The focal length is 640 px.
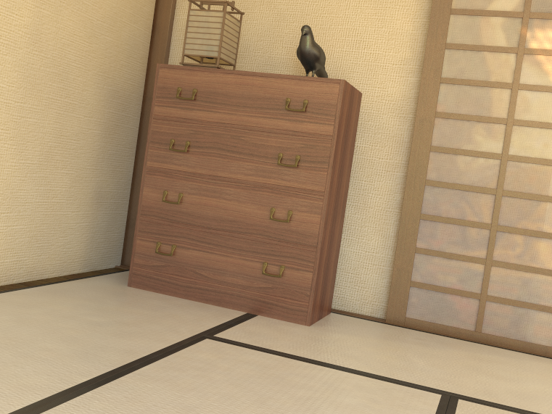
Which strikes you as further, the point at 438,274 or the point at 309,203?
the point at 438,274

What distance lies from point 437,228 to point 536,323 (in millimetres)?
668

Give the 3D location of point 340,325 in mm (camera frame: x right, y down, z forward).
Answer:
(320, 590, 3201)

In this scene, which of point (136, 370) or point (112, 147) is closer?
point (136, 370)

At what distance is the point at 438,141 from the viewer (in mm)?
3361

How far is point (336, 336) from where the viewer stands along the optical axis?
2.98 meters

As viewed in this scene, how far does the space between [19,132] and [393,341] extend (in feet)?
6.64

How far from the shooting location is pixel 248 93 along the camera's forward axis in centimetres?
320

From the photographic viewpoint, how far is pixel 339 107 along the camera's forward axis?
3.04m

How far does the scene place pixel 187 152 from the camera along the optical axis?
130 inches

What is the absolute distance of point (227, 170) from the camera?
324 centimetres

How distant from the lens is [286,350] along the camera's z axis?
262 centimetres

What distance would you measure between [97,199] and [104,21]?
100 cm

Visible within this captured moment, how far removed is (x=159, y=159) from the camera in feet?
11.0

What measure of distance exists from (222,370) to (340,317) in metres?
1.25

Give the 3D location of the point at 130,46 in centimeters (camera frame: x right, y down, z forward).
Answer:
(-86, -95, 378)

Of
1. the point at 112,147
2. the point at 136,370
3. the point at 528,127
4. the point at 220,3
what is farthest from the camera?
the point at 112,147

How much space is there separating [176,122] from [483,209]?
5.38 feet

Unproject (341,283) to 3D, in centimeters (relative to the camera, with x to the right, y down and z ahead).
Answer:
(37, 43, 364)

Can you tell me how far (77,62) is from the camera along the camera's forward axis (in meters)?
3.36

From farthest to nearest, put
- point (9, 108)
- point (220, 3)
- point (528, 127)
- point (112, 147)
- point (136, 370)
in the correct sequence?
point (112, 147) > point (220, 3) > point (528, 127) > point (9, 108) > point (136, 370)

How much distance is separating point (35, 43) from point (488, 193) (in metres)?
2.35

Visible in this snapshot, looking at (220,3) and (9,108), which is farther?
(220,3)
